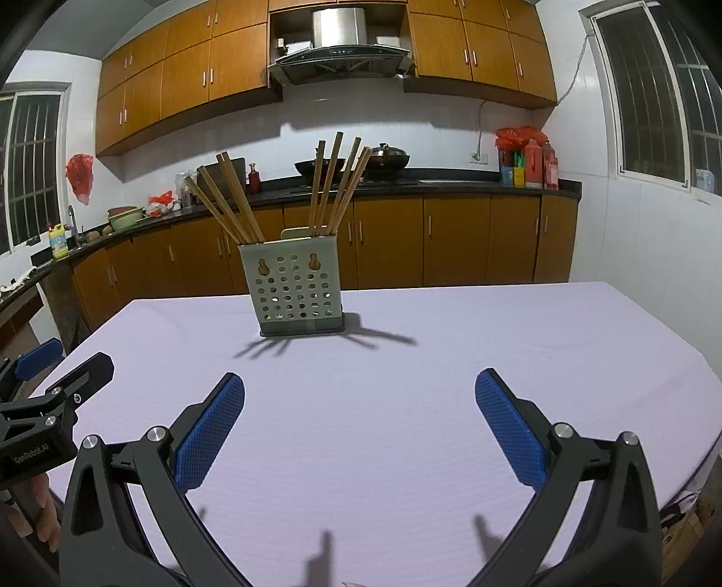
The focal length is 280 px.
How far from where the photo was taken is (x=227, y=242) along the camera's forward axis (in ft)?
4.847

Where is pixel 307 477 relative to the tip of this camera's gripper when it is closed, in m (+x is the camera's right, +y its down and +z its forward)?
(-0.046, 0.119, 0.067)

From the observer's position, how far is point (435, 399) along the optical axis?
275 millimetres

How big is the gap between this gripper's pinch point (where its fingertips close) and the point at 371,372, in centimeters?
20.4

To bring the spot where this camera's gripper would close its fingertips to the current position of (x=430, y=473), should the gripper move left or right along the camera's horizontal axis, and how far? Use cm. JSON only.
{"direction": "right", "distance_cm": 5.7}

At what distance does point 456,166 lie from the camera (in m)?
1.890

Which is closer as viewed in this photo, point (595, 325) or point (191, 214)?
point (595, 325)

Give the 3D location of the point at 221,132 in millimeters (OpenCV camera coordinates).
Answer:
(-1079, -1250, 1692)

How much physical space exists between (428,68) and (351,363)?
5.975 feet

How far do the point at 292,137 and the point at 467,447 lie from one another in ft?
6.891

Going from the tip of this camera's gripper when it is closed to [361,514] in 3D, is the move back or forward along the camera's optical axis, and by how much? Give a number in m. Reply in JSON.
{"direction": "forward", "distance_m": 0.032}

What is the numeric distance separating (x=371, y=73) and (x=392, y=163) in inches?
30.93

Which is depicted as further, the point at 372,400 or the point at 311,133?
the point at 311,133

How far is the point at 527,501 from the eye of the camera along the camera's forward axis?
144 mm

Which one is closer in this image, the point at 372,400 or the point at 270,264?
the point at 372,400

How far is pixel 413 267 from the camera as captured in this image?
5.248 feet

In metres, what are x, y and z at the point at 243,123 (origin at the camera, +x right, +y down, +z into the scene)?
(-0.892, -1.285, 1.687)

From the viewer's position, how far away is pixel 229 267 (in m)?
1.542

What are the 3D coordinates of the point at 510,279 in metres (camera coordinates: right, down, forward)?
(0.993, -0.094, 1.659)

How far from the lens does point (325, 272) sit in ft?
1.220

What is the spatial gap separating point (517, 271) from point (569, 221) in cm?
57.2

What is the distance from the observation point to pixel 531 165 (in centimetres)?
153.9

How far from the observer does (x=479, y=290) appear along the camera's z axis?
521 mm

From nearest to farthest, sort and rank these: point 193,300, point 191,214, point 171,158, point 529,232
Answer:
point 193,300, point 191,214, point 529,232, point 171,158

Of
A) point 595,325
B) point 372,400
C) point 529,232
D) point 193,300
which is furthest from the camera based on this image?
point 529,232

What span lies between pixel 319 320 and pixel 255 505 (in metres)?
0.275

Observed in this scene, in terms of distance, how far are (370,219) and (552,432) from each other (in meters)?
1.483
